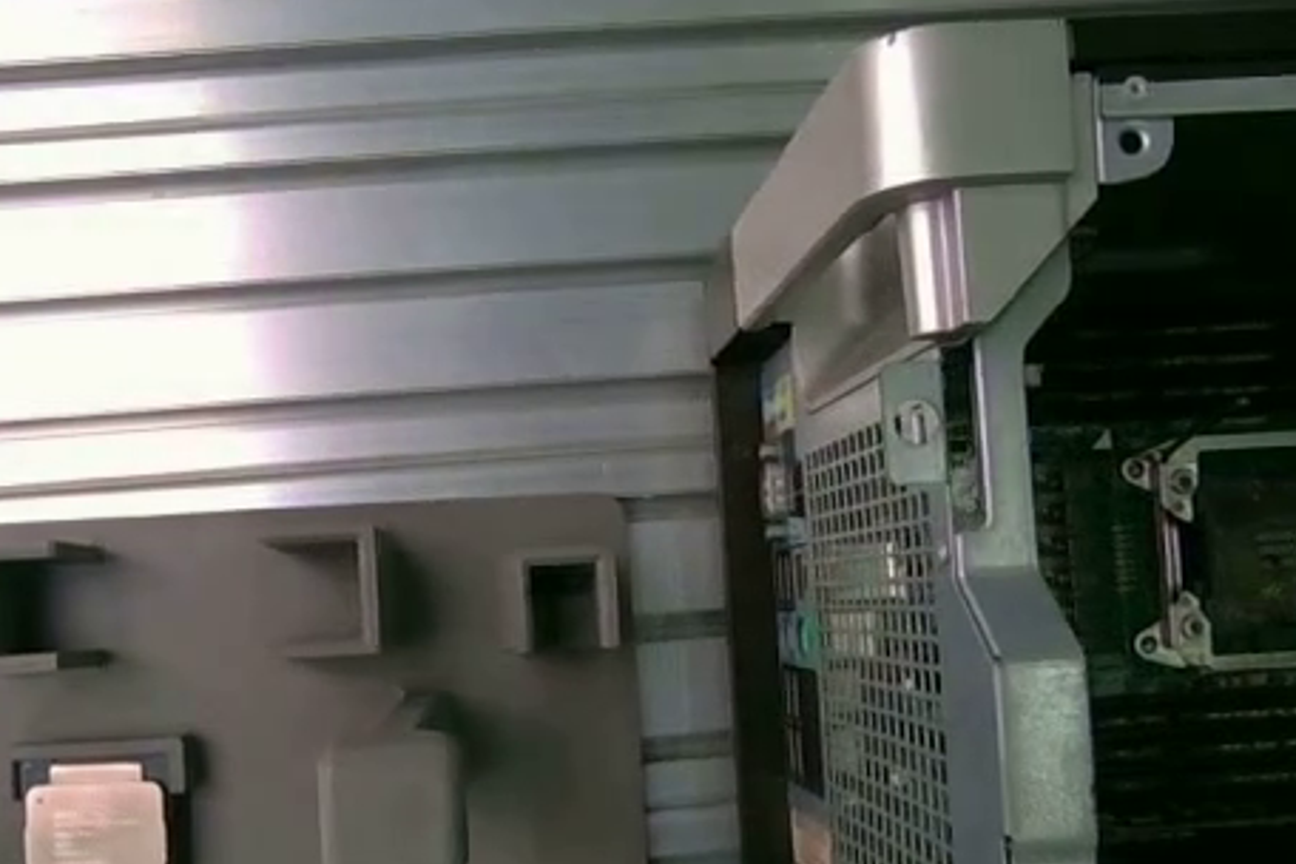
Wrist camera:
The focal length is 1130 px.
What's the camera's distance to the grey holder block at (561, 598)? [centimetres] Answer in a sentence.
From where the picture was taken, the grey holder block at (561, 598) is about 35.5 centimetres away.
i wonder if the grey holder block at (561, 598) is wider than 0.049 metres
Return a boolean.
false
